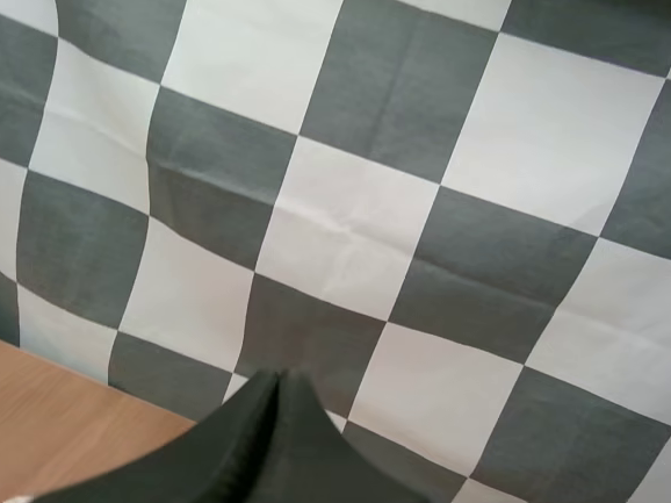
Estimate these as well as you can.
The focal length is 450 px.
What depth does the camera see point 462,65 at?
Estimated at 42.7 cm.

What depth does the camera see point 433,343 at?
Estimated at 48.8 cm.

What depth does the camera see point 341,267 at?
Estimated at 48.1 cm.

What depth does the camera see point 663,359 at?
Estimated at 44.2 cm.

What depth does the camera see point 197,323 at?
Estimated at 55.7 cm.

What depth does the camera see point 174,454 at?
Estimated at 6.7 cm.

